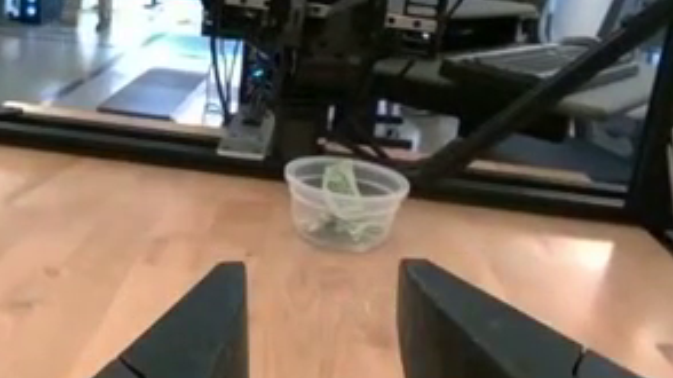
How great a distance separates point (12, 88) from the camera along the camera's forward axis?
12.940 ft

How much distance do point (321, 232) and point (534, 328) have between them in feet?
1.767

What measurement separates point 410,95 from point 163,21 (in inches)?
179.05

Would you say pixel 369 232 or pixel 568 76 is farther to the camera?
pixel 568 76

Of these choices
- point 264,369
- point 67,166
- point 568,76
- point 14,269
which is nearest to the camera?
point 264,369

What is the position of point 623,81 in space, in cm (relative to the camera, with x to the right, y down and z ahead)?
(36.0, -13.8, 98.1)

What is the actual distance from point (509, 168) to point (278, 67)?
0.302m

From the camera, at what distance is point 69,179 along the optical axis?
0.686m

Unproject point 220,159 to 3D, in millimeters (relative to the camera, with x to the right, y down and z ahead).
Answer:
(-122, -31, 766)

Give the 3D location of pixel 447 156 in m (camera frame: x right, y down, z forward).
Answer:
(0.111, -0.034, 0.782)

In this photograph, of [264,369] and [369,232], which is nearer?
[264,369]

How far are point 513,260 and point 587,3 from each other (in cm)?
501.9

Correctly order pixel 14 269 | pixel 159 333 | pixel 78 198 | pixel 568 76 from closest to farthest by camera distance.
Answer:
1. pixel 159 333
2. pixel 14 269
3. pixel 78 198
4. pixel 568 76

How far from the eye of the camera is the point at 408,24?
60.0 centimetres

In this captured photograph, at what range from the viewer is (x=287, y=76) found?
2.437ft

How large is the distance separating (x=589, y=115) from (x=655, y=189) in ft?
0.742

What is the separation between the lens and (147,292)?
1.665 ft

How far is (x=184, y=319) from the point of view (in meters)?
0.084

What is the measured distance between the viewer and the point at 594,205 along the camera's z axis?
0.796m

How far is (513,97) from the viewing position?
41.53 inches

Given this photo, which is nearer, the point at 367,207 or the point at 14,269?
the point at 14,269

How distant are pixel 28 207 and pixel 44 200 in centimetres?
1.9

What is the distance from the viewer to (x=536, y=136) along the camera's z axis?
39.64 inches
